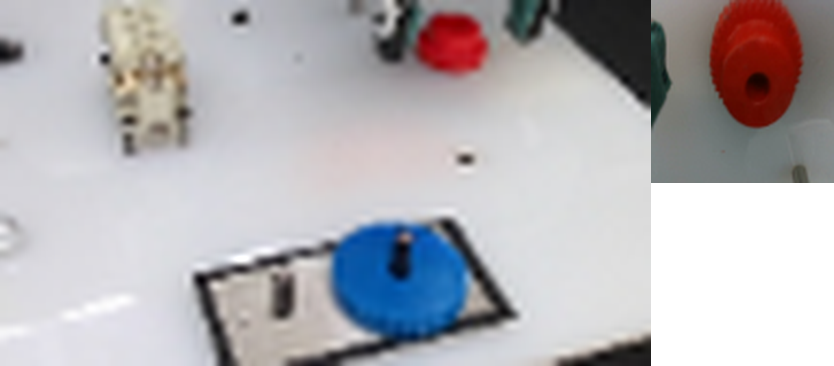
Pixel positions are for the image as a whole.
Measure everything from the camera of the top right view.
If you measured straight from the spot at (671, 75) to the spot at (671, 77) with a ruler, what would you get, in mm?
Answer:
4 mm
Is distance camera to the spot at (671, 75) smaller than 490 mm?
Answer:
Yes
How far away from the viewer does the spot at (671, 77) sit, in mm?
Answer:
246 mm
